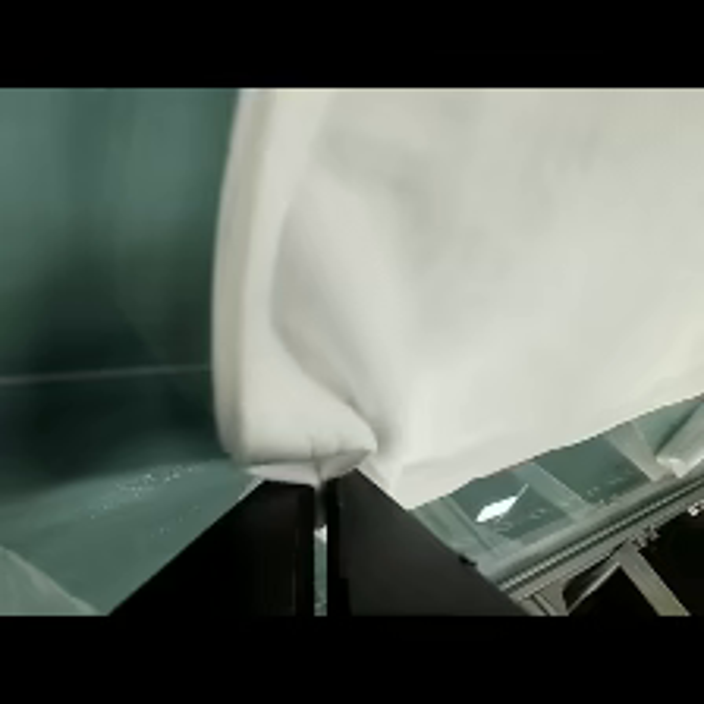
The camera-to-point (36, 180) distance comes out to 3 inches.
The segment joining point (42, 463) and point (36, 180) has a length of 2 inches.
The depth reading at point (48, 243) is 4 inches.
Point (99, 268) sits 4 inches from the camera.
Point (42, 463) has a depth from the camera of 5 inches.
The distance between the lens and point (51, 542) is 5 inches.
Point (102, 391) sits 5 inches from the camera.
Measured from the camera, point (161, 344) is 5 inches away.
